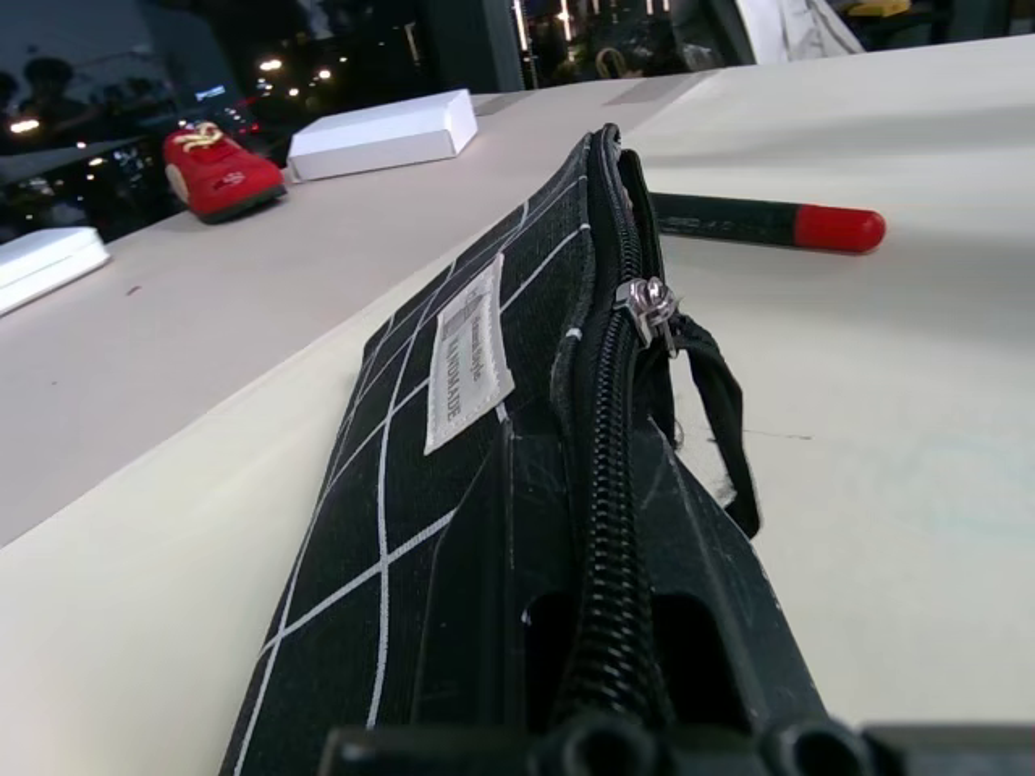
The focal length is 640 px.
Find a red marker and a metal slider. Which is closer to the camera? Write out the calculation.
Red marker: pixel (817, 227), depth ≈ 27.3 cm
Metal slider: pixel (649, 299), depth ≈ 10.4 cm
Compare the depths: 10.4 < 27.3
Closer: metal slider
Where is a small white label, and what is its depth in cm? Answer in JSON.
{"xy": [469, 380], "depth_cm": 14.7}
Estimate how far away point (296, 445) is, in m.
0.24
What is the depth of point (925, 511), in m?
0.16
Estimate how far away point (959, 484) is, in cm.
16.2
